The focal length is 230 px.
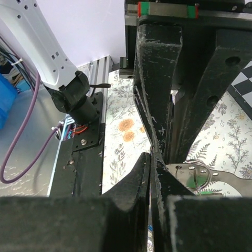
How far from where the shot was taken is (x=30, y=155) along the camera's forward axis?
62.6 centimetres

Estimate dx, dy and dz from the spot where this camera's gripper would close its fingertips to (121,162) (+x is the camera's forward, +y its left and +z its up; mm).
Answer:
(330, 24, -57)

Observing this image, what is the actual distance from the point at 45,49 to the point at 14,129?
38.6 centimetres

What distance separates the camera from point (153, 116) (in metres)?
0.15

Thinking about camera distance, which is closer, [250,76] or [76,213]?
[76,213]

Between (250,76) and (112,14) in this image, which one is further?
(112,14)

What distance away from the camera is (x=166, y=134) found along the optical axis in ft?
0.55

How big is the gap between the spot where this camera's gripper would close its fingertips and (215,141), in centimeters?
30.7

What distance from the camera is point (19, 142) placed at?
68.9 cm

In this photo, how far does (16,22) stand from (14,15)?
1.1cm

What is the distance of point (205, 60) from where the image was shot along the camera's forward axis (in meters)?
0.12

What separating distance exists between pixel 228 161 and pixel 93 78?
0.52 m

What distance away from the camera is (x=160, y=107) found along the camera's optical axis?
14.5 centimetres

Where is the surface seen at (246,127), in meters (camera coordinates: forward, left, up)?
(0.403, -0.227, -0.003)

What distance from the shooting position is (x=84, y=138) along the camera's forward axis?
566mm

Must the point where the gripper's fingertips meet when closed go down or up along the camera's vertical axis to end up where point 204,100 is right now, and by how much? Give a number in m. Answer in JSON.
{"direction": "up", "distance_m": 0.036}

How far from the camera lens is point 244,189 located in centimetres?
33.1

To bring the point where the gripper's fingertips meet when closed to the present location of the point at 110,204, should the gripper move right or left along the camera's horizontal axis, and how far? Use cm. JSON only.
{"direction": "left", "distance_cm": 1.9}

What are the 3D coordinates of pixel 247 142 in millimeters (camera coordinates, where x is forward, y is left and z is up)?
(384, -218, -30)

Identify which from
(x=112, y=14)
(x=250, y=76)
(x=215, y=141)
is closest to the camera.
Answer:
(x=215, y=141)

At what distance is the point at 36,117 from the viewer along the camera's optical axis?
740 mm

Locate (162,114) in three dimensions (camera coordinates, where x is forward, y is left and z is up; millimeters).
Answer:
(148, -25, 8)

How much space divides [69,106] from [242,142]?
0.37 metres

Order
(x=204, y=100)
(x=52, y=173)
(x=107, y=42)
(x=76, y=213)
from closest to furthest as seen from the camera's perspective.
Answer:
(x=76, y=213), (x=204, y=100), (x=52, y=173), (x=107, y=42)

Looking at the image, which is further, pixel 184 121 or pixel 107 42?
pixel 107 42

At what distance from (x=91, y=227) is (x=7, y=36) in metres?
0.90
